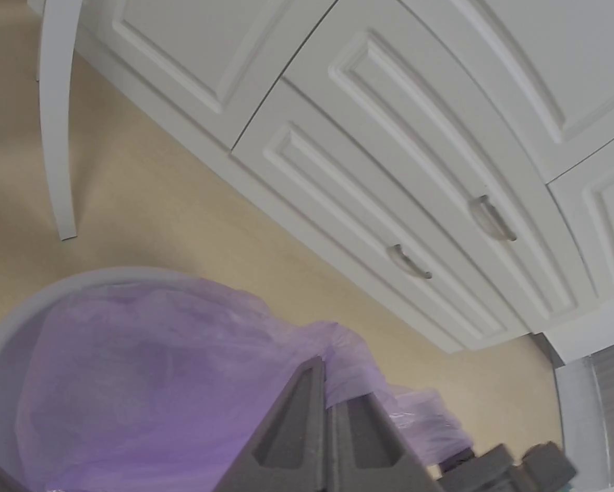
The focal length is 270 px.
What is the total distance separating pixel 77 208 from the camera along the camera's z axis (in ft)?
1.13

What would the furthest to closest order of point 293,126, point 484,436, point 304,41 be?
1. point 484,436
2. point 293,126
3. point 304,41

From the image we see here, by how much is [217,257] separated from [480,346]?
2.315 feet

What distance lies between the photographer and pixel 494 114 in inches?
11.18

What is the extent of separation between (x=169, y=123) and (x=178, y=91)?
0.09 m

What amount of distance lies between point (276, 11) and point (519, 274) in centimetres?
61.5

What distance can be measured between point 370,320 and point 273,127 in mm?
463

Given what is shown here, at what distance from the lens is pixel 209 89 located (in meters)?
0.40

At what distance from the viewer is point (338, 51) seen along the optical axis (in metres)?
0.30

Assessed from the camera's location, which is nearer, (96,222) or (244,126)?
(96,222)

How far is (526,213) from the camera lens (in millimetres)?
356

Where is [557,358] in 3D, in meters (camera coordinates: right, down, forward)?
(1.814, 0.869, 1.440)

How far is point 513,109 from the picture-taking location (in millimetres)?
273

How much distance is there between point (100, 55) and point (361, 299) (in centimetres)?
80.8

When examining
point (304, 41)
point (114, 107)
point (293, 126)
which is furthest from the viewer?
point (114, 107)

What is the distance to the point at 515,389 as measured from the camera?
936mm

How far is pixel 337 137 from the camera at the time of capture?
0.39m

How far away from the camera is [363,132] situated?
37.1 centimetres

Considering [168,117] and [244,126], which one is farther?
[168,117]

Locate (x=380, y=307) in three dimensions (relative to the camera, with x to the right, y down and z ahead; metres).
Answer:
(0.181, 0.154, 0.654)

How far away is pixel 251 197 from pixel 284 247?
0.12 m

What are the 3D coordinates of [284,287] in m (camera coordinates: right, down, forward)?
(-0.044, 0.079, 0.519)
